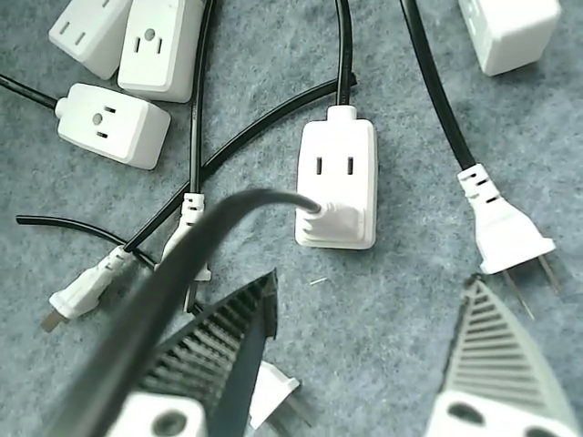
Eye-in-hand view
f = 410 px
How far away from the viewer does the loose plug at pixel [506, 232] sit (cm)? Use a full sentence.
The estimated depth of the loose plug at pixel [506, 232] from the camera is 14.4 cm.
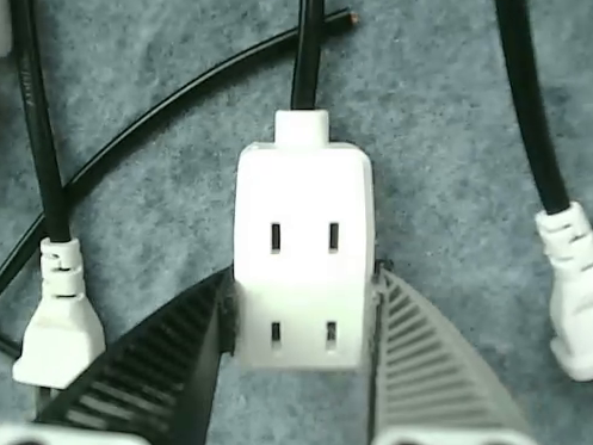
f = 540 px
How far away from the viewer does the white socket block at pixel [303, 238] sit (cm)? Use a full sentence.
The estimated depth of the white socket block at pixel [303, 238] from the camera is 11.0 cm.
